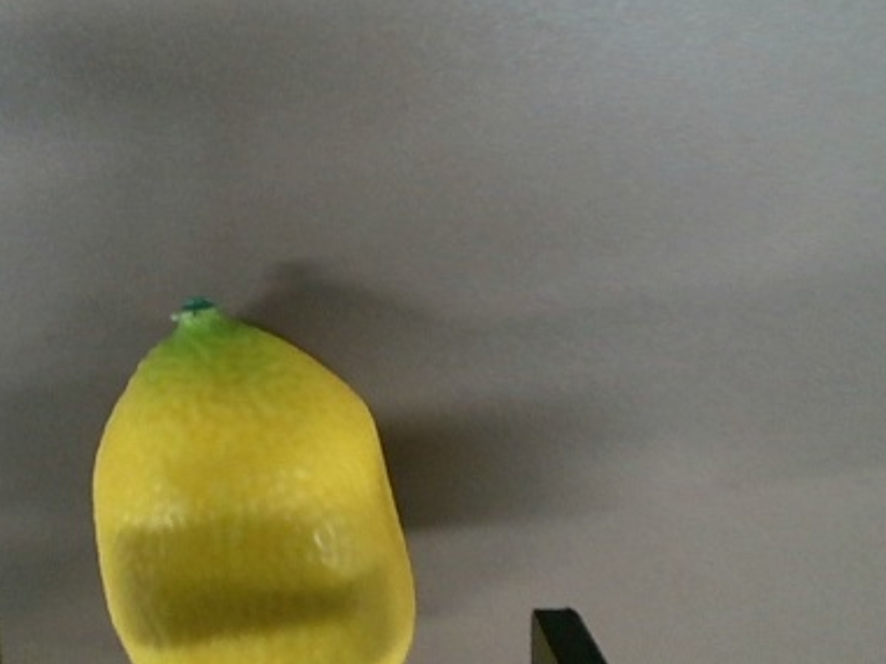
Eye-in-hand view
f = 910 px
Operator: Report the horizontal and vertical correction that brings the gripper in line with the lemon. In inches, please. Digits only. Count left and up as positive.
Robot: 0.1, 0.3
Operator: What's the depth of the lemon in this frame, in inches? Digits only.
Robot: 6.5
